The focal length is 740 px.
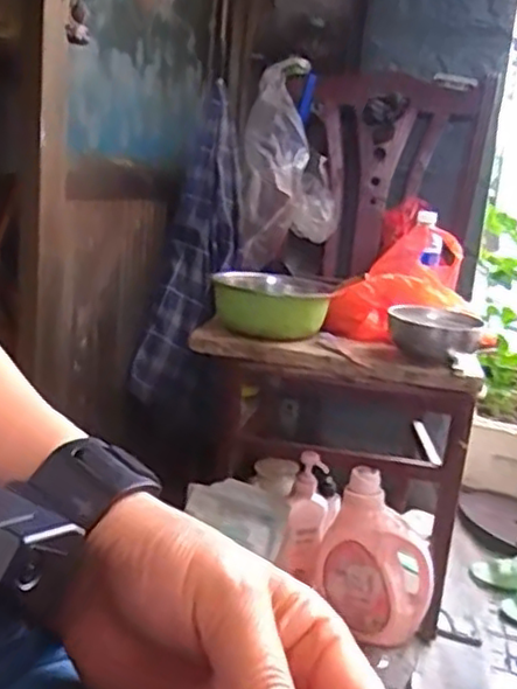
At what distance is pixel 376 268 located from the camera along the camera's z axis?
4.275 feet

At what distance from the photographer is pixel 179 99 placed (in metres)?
1.384

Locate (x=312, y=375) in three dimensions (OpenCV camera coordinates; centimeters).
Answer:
(8.0, 4.6, 110.2)

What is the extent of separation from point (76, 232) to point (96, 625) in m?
0.871

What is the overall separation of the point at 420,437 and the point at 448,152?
593 mm

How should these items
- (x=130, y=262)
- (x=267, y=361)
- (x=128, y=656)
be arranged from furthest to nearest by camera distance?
(x=130, y=262) → (x=267, y=361) → (x=128, y=656)

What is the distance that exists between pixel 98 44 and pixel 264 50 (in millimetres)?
665

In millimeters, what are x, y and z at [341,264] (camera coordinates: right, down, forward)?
(172, -167, 1533)

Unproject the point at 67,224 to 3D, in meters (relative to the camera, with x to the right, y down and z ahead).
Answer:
(-0.272, -0.170, 1.043)

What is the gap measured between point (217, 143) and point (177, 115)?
89 millimetres

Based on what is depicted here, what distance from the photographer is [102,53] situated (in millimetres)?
1118

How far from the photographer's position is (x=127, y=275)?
1.312 m

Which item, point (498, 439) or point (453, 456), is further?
point (498, 439)

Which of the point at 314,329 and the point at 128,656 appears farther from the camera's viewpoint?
the point at 314,329

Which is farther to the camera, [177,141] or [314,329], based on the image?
[177,141]

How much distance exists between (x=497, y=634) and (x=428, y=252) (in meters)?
0.690

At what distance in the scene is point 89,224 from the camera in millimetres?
1100

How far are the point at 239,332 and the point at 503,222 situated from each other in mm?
1380

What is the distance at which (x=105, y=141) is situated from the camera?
113.9cm

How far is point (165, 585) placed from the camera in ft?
0.802

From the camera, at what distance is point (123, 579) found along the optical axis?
0.256m

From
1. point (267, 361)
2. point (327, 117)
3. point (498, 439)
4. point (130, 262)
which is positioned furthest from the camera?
point (498, 439)

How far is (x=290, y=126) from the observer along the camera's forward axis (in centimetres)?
139.1
